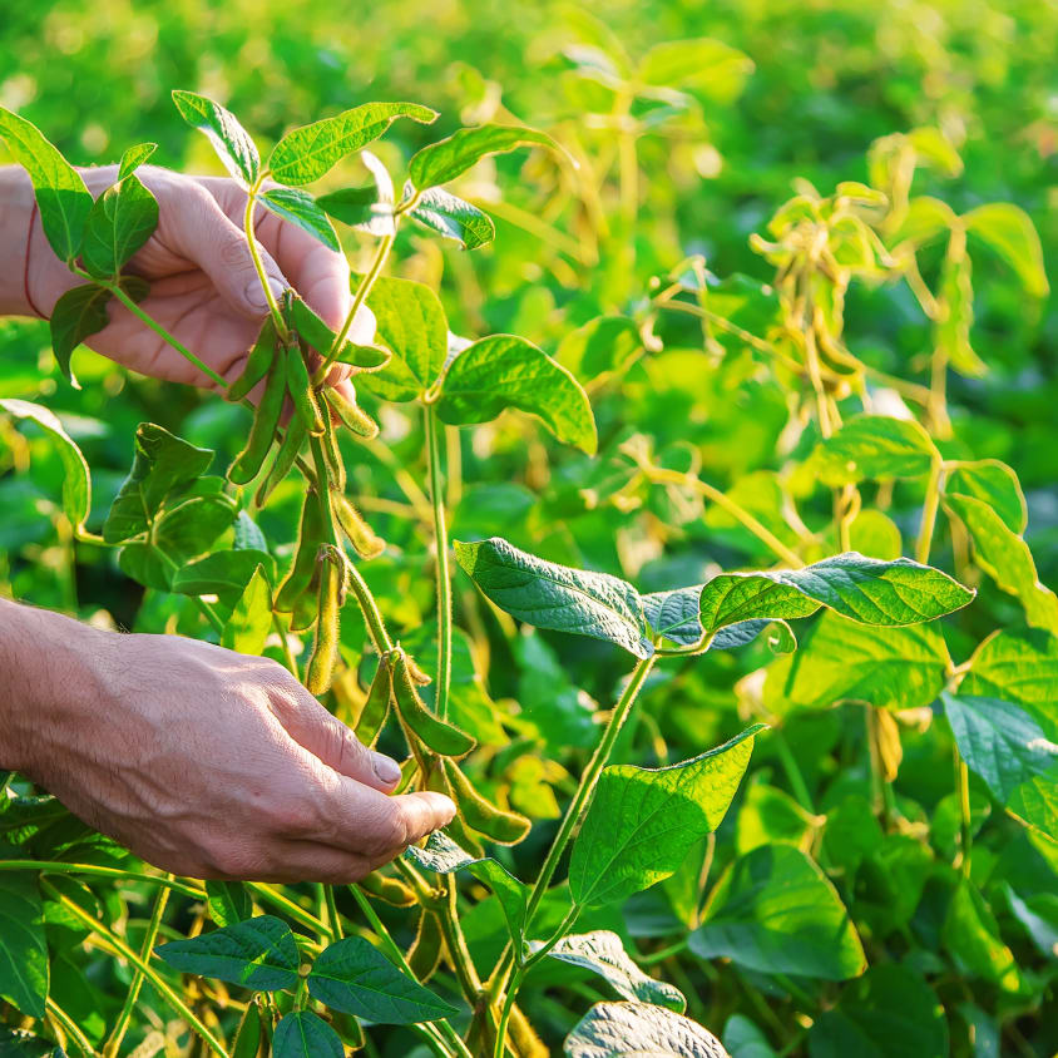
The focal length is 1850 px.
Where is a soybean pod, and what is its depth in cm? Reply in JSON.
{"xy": [326, 624], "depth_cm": 64.1}
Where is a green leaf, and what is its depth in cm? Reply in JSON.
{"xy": [835, 592], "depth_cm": 59.1}
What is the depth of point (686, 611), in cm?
62.8
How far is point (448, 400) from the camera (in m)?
0.712
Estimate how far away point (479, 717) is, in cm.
76.5
